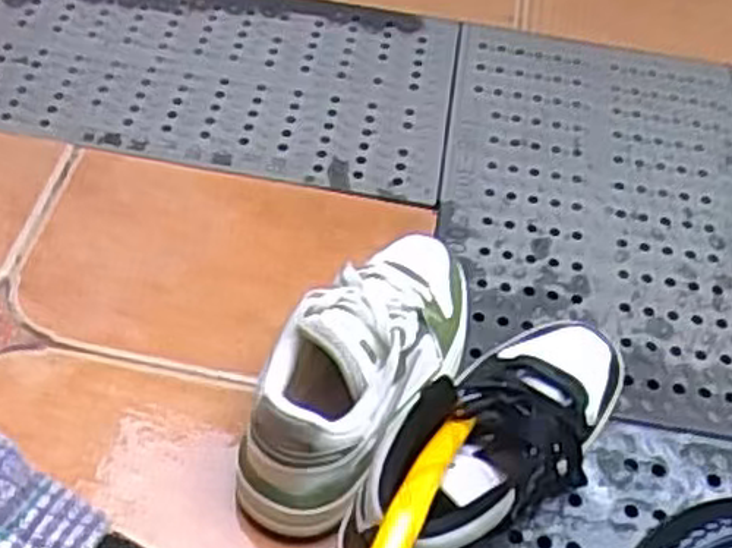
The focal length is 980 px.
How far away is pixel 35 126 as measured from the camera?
99.3cm

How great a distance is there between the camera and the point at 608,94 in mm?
1057

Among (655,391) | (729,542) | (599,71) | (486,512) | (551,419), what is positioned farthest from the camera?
(599,71)

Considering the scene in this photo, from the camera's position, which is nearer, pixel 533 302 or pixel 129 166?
pixel 533 302

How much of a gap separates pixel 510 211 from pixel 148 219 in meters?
0.34

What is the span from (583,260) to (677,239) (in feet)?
0.32

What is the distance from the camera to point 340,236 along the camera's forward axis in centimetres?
88.8

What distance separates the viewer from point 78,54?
43.36 inches

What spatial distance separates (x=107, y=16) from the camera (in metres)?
1.17

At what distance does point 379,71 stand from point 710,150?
1.190ft

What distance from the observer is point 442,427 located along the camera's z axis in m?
0.63

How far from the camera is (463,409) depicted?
2.120ft

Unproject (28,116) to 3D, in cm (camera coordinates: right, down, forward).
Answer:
(-35.2, -16.4, 100.6)

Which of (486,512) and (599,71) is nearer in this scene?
(486,512)

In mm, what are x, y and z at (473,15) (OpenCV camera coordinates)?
(138, -332, 1263)

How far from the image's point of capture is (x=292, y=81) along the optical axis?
109.1 cm

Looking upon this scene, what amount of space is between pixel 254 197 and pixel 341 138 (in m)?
0.12

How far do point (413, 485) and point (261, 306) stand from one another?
0.27 meters

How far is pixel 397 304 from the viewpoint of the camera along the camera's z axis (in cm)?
72.4

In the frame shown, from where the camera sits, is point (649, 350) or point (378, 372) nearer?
point (378, 372)

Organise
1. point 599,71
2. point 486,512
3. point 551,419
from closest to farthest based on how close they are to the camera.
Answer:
point 486,512
point 551,419
point 599,71

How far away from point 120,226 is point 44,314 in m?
0.12

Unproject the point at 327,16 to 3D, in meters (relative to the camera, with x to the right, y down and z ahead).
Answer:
(-0.047, -0.310, 1.178)
